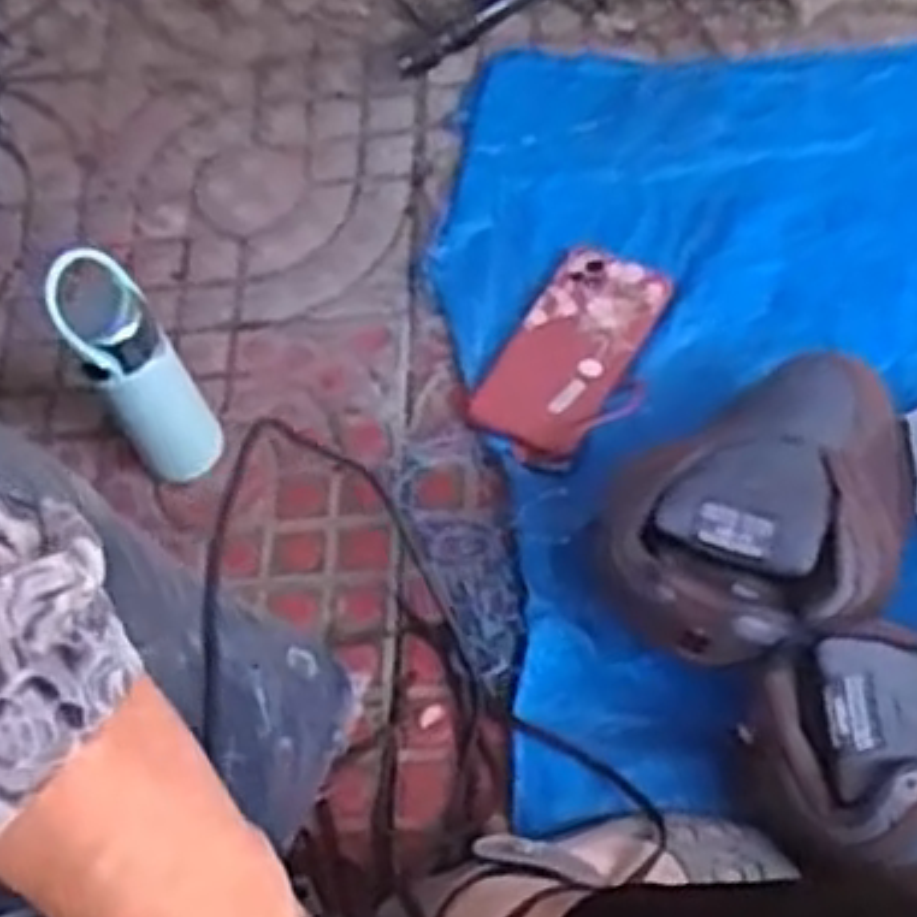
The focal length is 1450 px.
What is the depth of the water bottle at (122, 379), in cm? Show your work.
Edge pixels: (62, 251), (200, 480)
Real span across the view ≈ 16.6 cm
Apparent span = √((200 - 62)² + (480 - 251)²) = 267 px
Depth = focal length · real span / apparent span = 1450 · 16.6 / 267 = 90.1 cm
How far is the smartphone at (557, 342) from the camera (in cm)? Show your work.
Edge pixels: (635, 260), (512, 444)
Real span across the view ≈ 14.8 cm
Apparent span = √((635 - 512)² + (444 - 260)²) = 221 px
Depth = focal length · real span / apparent span = 1450 · 14.8 / 221 = 97.1 cm
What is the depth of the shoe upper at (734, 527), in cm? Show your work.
Edge pixels: (623, 616), (907, 430)
Real span across the view ≈ 19.5 cm
Apparent span = √((907 - 623)² + (616 - 430)²) = 339 px
Depth = focal length · real span / apparent span = 1450 · 19.5 / 339 = 83.4 cm
